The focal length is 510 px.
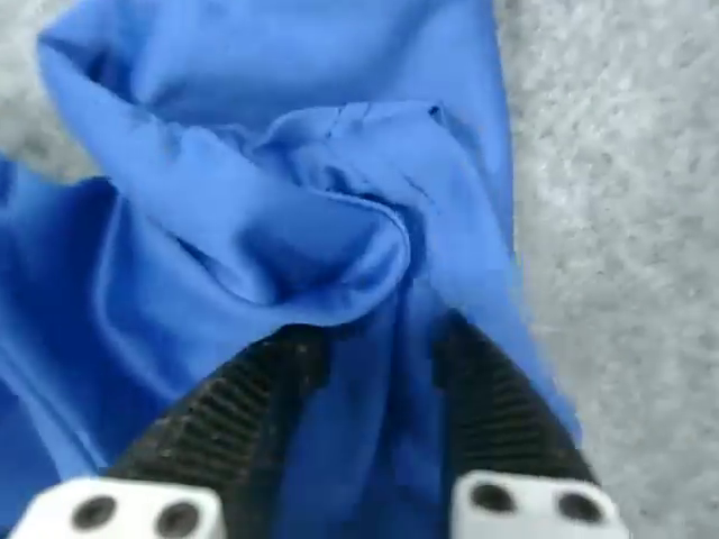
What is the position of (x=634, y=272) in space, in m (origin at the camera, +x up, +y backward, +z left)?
(-0.002, -0.135, -0.074)

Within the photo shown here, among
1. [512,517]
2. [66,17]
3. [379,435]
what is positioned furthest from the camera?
[379,435]

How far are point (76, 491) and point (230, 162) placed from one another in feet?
0.22

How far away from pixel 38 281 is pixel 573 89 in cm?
13.4

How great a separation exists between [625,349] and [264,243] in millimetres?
103

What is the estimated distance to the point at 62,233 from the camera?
121 mm

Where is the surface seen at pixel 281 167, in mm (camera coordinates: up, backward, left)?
(22, -117, 16)

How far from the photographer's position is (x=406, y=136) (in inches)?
4.50

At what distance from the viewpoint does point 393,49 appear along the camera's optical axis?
10.9cm

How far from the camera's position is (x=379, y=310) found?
0.413ft

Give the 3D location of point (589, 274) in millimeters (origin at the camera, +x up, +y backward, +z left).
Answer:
(-3, -136, -62)

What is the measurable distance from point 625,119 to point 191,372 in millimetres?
122

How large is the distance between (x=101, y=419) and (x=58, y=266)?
0.130ft

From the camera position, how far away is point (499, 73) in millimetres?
111

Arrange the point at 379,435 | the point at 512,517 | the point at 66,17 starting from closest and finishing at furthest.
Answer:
the point at 512,517 < the point at 66,17 < the point at 379,435

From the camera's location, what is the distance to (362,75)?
11.2 centimetres

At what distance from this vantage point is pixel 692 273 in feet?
0.44

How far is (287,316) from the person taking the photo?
123mm

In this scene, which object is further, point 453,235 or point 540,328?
point 540,328

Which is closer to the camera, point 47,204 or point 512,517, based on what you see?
point 512,517

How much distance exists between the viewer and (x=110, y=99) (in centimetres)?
10.9

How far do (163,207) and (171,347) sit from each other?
37 mm
